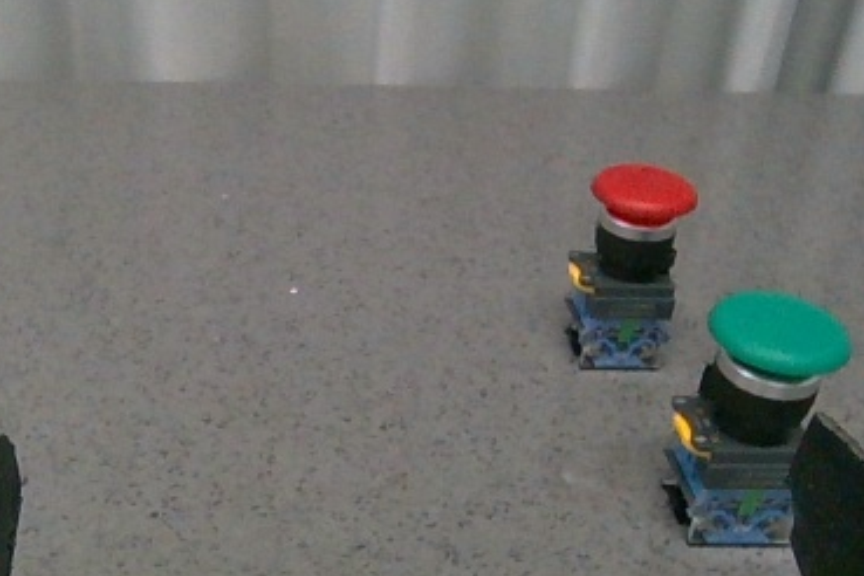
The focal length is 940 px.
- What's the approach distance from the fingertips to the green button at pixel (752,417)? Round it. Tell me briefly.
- 5 inches more.
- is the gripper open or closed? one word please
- open
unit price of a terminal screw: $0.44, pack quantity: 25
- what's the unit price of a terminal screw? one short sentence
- a terminal screw costs $0.44.
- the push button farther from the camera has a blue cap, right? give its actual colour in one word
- red
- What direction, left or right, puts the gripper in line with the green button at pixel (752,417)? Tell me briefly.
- For the green button at pixel (752,417), it's right.
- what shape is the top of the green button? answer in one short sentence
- it's round and slightly domed, like a mushroom cap.
